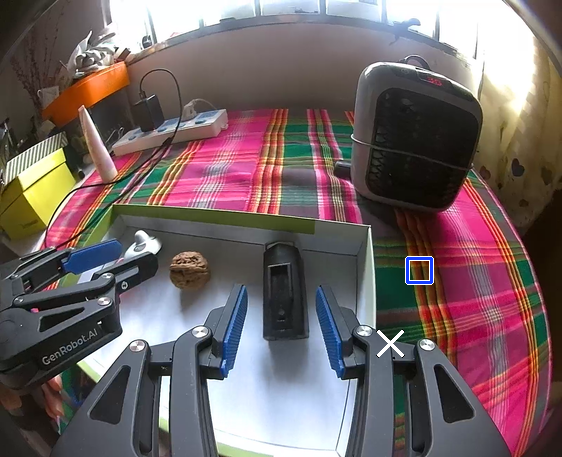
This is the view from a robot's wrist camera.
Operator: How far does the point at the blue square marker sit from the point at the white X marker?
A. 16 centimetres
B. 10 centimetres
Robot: B
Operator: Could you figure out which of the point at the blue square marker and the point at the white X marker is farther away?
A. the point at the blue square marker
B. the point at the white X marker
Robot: A
